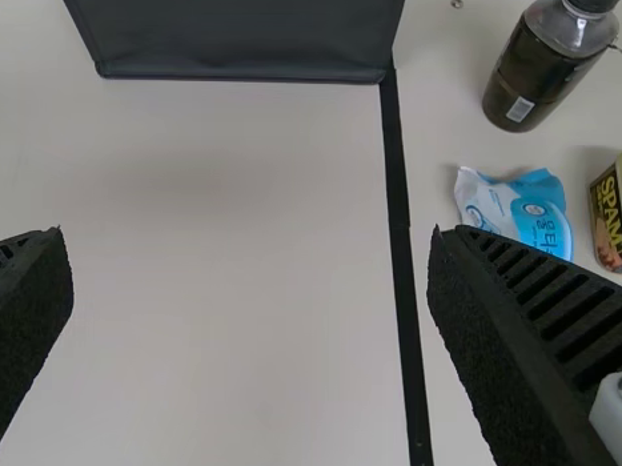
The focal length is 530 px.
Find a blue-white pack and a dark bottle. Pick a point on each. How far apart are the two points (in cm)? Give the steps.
Blue-white pack: pixel (524, 208), depth ≈ 41.5 cm
Dark bottle: pixel (566, 29), depth ≈ 40.1 cm
Gap in the image plane ≈ 14.1 cm
Depth gap = 41.5 - 40.1 = 1.4 cm
Distance = sqrt(gap in the image plane^2 + depth gap^2) = sqrt(14.1^2 + 1.4^2) = 14.2 cm
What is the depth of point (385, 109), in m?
0.523
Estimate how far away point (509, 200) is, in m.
0.421
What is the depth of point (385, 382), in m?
0.414
